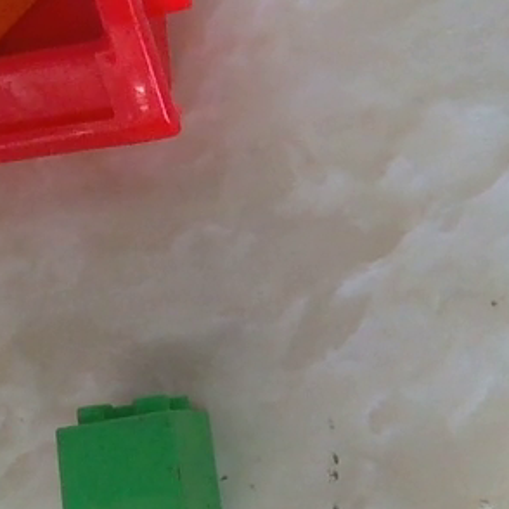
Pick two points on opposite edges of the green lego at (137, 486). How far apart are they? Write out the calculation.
Physical span: about 4.3 cm
Edge pixels: (62, 496), (218, 477)
Span in pixels = sqrt((218 - 62)^2 + (496 - 477)^2) = 157 px
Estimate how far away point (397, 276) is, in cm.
19.5
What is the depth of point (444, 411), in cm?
18.6
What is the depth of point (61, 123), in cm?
18.9
